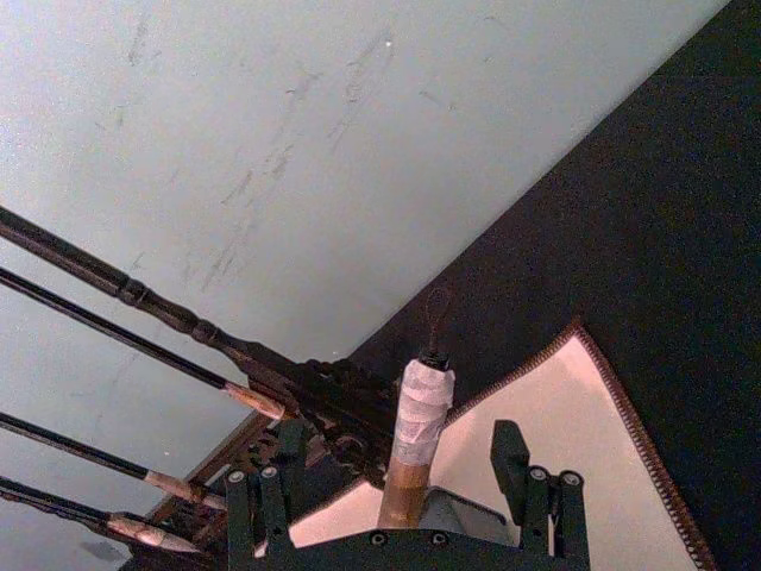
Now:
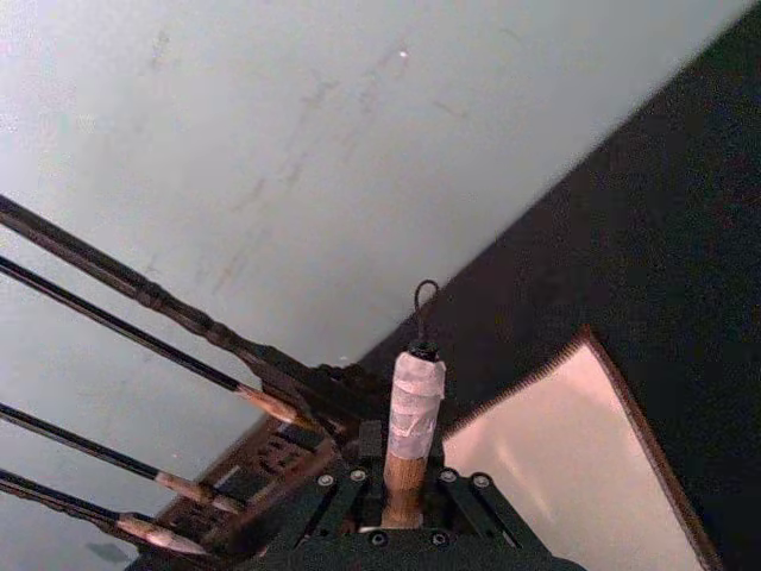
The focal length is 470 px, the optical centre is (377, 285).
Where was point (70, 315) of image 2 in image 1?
[56, 314]
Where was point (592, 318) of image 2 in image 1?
[582, 310]
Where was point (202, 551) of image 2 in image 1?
[194, 549]
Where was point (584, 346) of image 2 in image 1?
[574, 339]
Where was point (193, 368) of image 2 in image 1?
[179, 366]
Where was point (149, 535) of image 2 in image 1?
[140, 535]
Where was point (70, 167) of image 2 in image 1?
[51, 163]
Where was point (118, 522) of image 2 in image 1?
[108, 523]
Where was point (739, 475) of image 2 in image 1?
[726, 464]
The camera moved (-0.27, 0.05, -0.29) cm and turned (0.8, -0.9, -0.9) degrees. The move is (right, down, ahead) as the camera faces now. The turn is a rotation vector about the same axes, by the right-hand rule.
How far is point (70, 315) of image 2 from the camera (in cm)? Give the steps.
Same point in image 1: (56, 314)
Lens distortion: small
With the camera's turn undone = (56, 314) rotated by (-0.8, 0.9, 0.9) degrees = (66, 315)
Parallax in x = 66 - 70 = -4 px, too small to triangulate
Depth by eye: about 46.3 cm
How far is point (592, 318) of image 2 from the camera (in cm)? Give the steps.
Same point in image 1: (582, 310)
Lens distortion: small
With the camera's turn undone = (582, 310) rotated by (-0.8, 0.9, 0.9) degrees = (591, 320)
Parallax in y = 320 - 318 = 2 px, too small to triangulate
Depth by eye: about 26.5 cm
